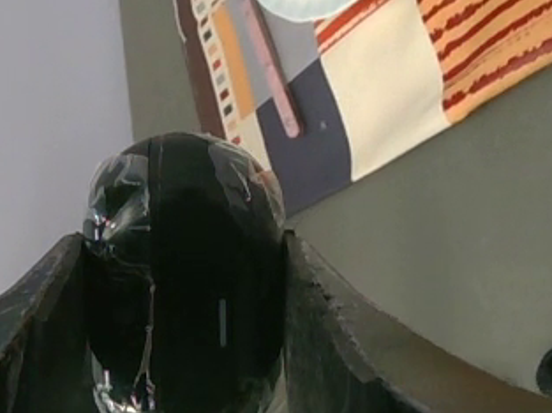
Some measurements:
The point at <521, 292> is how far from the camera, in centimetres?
36.0 centimeters
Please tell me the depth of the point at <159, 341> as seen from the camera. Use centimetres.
13.0 centimeters
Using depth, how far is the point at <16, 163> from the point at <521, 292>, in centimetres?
55.0 centimeters
